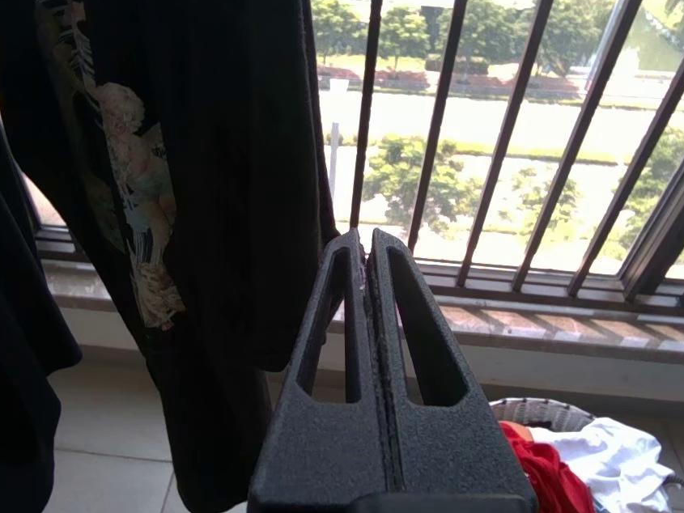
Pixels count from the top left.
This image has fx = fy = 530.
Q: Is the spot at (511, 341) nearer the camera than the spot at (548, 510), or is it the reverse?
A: The spot at (548, 510)
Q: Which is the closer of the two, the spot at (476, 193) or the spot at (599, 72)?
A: The spot at (599, 72)
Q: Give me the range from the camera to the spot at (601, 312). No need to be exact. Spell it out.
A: One hundred twenty-three centimetres
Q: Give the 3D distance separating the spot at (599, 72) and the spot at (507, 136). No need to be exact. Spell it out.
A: Seventeen centimetres
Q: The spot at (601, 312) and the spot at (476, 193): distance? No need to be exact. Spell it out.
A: Forty-four centimetres
